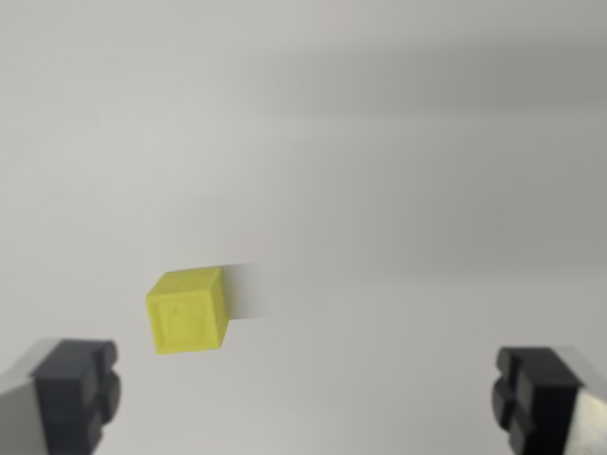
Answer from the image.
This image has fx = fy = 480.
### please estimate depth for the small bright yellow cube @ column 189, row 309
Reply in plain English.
In camera coordinates, the small bright yellow cube @ column 189, row 309 has a depth of 40.4 cm.

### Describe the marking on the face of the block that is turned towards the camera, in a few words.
Faint square outline inside the edges

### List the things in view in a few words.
Yellow cube, pale grey surface, two dark gripper fingers

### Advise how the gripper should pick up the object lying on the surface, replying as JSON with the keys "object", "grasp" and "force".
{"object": "yellow cube", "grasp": "close the jaws on two opposite side faces", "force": "gentle to moderate"}

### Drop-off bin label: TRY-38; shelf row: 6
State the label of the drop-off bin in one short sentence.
The drop-off bin is labelled TRY-38.

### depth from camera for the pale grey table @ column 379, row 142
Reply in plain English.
The camera sees the pale grey table @ column 379, row 142 at a depth of 41.5 cm.

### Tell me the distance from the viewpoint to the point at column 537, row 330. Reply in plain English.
The distance between the lens and the point at column 537, row 330 is 46.2 cm.

